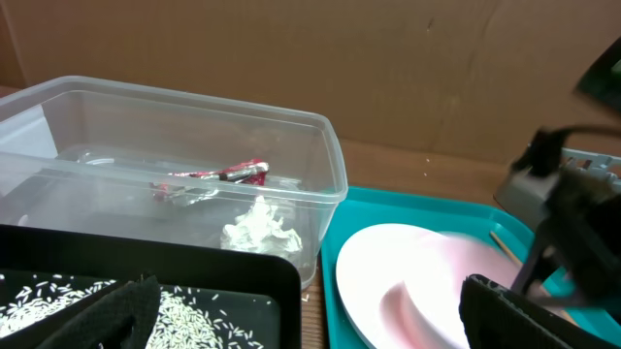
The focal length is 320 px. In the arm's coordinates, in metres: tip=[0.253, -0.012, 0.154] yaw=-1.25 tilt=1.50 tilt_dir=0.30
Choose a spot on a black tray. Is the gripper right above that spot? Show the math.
Black tray: pixel (253, 280)
Going straight down, the gripper lands: below the image
Offset right in the image: about -0.019 m
Offset up in the image: about 0.126 m
Image right, in the arm's axes = (cos(yaw), sin(yaw)) = (cos(-1.25), sin(-1.25)) = (0.315, -0.949)
Image up, in the arm's axes = (-sin(yaw), cos(yaw)) = (0.949, 0.315)
Move = offset right * image right + offset up * image up = -0.019 * (0.315, -0.949) + 0.126 * (0.949, 0.315) = (0.114, 0.058) m
New position = tip + move = (0.253, -0.012) + (0.114, 0.058) = (0.367, 0.046) m
Distance to move = sqrt(0.114^2 + 0.058^2) = 0.128 m
Lined up (within 0.02 m)? 0.128 >= 0.02, so no
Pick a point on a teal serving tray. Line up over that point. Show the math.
Teal serving tray: pixel (372, 207)
Going straight down, the gripper lands: below the image
Offset right in the image: about 0.121 m
Offset up in the image: about 0.291 m
Image right, in the arm's axes = (cos(yaw), sin(yaw)) = (cos(-1.25), sin(-1.25)) = (0.315, -0.949)
Image up, in the arm's axes = (-sin(yaw), cos(yaw)) = (0.949, 0.315)
Move = offset right * image right + offset up * image up = 0.121 * (0.315, -0.949) + 0.291 * (0.949, 0.315) = (0.314, -0.023) m
New position = tip + move = (0.253, -0.012) + (0.314, -0.023) = (0.567, -0.035) m
Distance to move = sqrt(0.314^2 + (-0.023)^2) = 0.315 m
Lined up before the move (within 0.02 m)? 0.315 >= 0.02, so no
